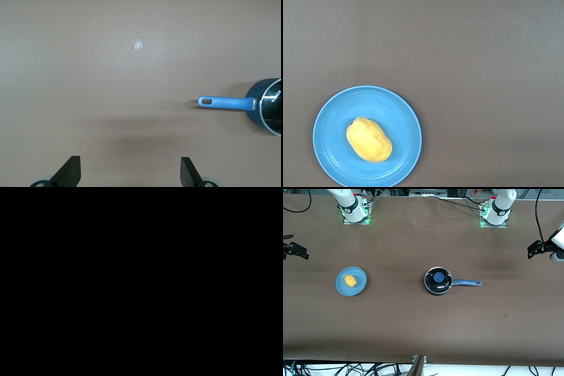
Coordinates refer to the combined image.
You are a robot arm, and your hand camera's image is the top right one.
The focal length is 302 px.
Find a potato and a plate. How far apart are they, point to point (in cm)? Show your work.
Potato: at (369, 140), depth ≈ 51.6 cm
Plate: at (328, 149), depth ≈ 56.8 cm
Difference across the image ≈ 8.4 cm
Depth difference = 56.8 - 51.6 = 5.2 cm
Straight-line distance = √(difference across the image² + depth difference²) = √(8.4² + 5.2²) = 9.9 cm
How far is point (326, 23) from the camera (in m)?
0.534
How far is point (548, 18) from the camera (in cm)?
51.9
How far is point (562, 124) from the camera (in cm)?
55.1
